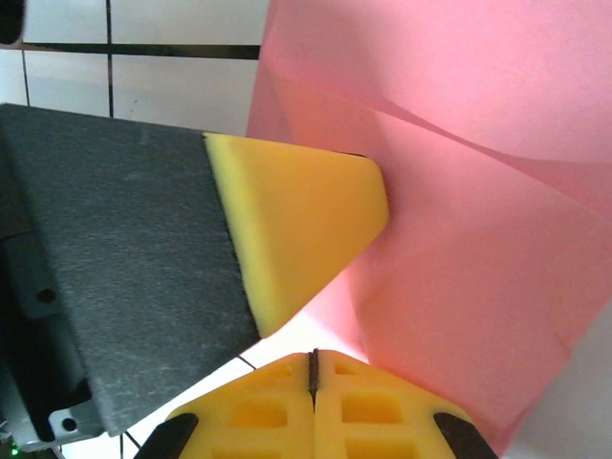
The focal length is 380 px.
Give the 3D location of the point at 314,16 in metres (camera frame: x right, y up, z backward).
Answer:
(0.002, 0.054, -0.094)

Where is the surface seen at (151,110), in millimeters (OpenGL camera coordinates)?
(-59, 47, -145)

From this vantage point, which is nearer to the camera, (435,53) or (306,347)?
(435,53)

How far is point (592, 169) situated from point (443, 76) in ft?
0.108

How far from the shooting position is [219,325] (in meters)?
0.064

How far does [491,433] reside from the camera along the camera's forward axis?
85 millimetres

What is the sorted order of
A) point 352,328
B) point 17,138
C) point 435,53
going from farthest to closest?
point 352,328 > point 435,53 > point 17,138

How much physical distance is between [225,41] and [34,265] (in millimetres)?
84

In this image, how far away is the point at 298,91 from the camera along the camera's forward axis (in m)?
0.101

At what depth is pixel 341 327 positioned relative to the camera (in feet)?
0.347

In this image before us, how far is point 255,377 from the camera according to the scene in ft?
0.250

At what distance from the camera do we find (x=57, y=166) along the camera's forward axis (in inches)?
2.23

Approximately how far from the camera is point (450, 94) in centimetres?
7.8

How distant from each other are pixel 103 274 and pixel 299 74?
0.070 m

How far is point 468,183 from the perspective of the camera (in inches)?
3.10

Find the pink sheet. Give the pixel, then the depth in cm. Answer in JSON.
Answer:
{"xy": [478, 239], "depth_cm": 7.9}

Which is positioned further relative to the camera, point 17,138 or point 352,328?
point 352,328

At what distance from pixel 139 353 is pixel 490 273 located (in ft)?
0.229
